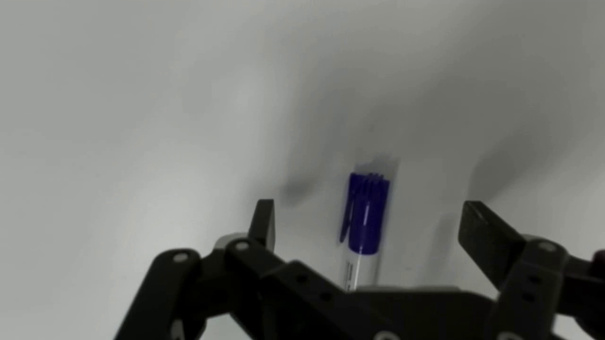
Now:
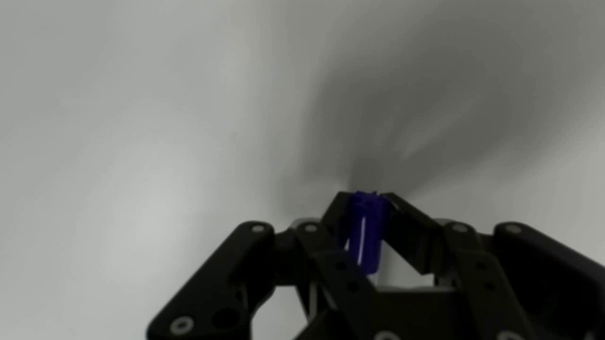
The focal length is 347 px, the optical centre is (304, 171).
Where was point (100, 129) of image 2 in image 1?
[238, 118]
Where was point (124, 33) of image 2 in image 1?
[279, 22]
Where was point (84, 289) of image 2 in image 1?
hidden
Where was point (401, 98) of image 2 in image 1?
[548, 91]
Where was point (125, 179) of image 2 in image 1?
[253, 171]
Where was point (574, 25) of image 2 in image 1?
out of view
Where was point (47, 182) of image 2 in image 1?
[174, 172]
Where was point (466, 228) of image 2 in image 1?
on the gripper
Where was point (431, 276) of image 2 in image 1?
on the gripper
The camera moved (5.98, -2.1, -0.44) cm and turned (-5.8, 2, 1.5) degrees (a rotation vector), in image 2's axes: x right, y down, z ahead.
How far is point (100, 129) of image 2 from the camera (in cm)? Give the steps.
Same point in image 1: (238, 118)
Lens distortion: small
With the camera's turn undone = (238, 118) rotated by (5.8, -2, -1.5) degrees = (222, 83)
Disparity in x = 222 - 100 = 122 px
Pixels from centre = 222 - 304 = -82 px
Depth = (focal length × move right - pixels from centre × move ahead) / disparity = (347 × 5.98 - (-82) × (-0.44)) / 122 = (2075.06 - 36.08) / 122 = 2038.98 / 122 = 16.7 cm
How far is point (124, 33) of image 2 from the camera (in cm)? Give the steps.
Same point in image 1: (279, 22)
Lens distortion: small
With the camera's turn undone = (279, 22) rotated by (5.8, -2, -1.5) degrees = (261, -21)
Disparity in x = 261 - 124 = 137 px
Pixels from centre = 261 - 304 = -43 px
Depth = (focal length × move right - pixels from centre × move ahead) / disparity = (347 × 5.98 - (-43) × (-0.44)) / 137 = (2075.06 - 18.92) / 137 = 2056.14 / 137 = 15.0 cm
